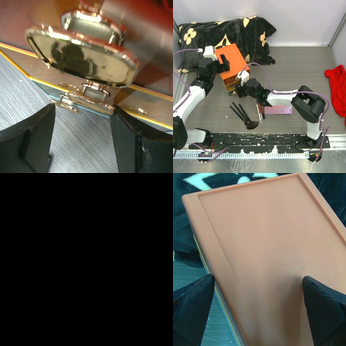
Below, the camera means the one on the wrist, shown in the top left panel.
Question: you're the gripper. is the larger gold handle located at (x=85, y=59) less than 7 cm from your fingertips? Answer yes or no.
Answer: No.

